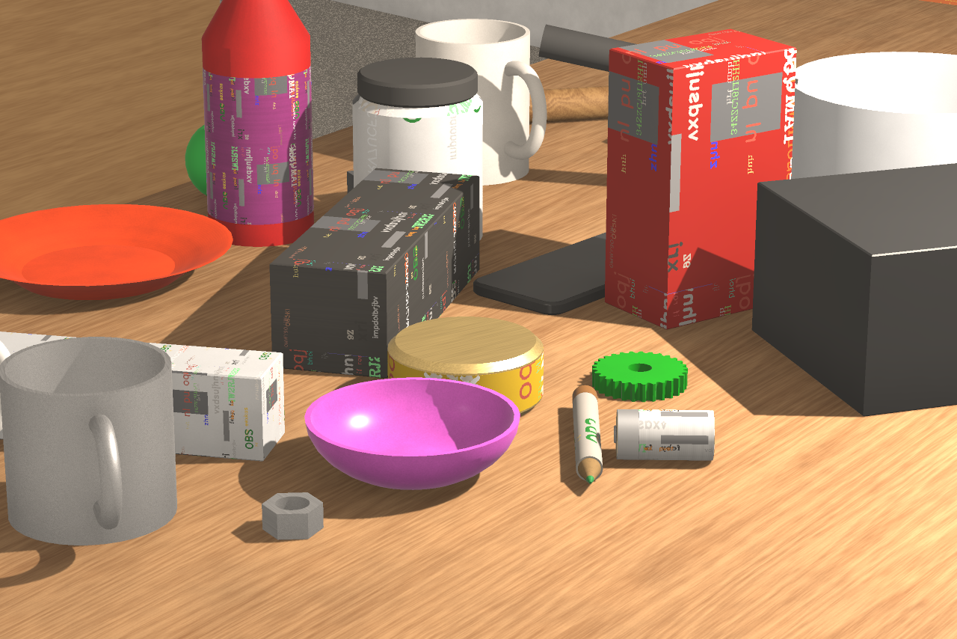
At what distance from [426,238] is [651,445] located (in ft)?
0.797

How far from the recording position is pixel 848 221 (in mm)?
1420

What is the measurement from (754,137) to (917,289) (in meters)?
0.185

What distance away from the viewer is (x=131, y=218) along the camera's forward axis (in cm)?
168.4

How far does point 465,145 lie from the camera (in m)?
1.632

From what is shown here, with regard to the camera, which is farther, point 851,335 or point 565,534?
point 851,335

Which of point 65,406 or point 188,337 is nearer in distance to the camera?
point 65,406

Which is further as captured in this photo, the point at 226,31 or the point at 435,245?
the point at 226,31

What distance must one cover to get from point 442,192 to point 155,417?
0.385 metres

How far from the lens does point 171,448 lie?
49.42 inches

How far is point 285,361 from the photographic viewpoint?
1460mm

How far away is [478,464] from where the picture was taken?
1277 millimetres

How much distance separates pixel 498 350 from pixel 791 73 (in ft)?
0.900

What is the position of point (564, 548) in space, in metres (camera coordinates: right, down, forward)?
(0.041, 0.109, 1.231)

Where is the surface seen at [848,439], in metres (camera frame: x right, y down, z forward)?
(0.195, 0.063, 1.362)

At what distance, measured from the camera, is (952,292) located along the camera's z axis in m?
1.385

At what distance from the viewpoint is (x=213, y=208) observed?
1.685m

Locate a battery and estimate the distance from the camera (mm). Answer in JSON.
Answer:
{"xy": [665, 435], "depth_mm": 1320}
